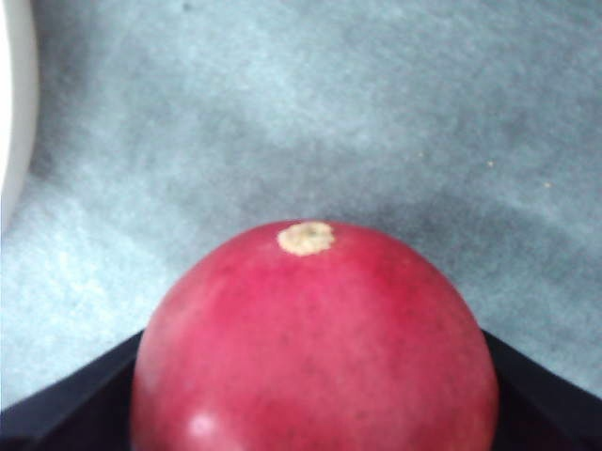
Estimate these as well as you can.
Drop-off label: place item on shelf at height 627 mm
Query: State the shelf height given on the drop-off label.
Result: 627 mm
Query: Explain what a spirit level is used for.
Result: A spirit level is used to check whether a surface is perfectly horizontal or vertical.
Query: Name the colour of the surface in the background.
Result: Mottled blue-grey
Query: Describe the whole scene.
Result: A round, deep red object with a small pale patch on top fills the lower middle of the view, with dark shapes on either side of it at the bottom. It is seen against a mottled blue-grey surface. Part of a white object with a curved edge shows at the left.
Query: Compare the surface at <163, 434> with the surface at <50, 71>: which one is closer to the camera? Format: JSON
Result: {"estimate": "surface at <163, 434>"}
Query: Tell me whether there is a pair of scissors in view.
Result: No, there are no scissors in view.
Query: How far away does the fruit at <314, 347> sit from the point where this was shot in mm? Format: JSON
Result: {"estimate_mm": 68}
